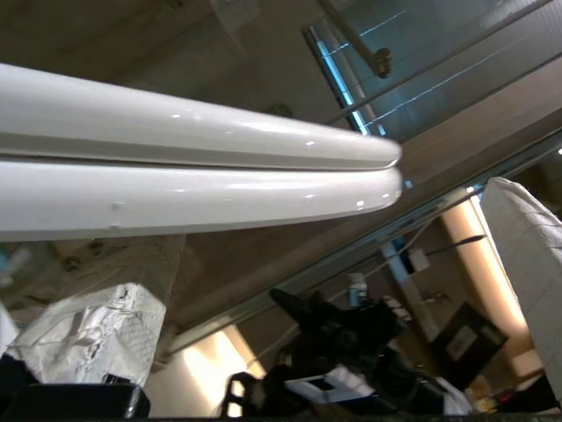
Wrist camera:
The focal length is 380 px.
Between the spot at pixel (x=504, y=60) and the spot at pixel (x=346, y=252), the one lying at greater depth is the spot at pixel (x=504, y=60).
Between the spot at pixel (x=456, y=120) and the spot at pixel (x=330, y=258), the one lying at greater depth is the spot at pixel (x=456, y=120).
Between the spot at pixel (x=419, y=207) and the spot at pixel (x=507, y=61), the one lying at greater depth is the spot at pixel (x=507, y=61).
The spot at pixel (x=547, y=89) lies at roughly 5 ft from the camera.
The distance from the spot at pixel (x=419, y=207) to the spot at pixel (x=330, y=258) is 1 ft.
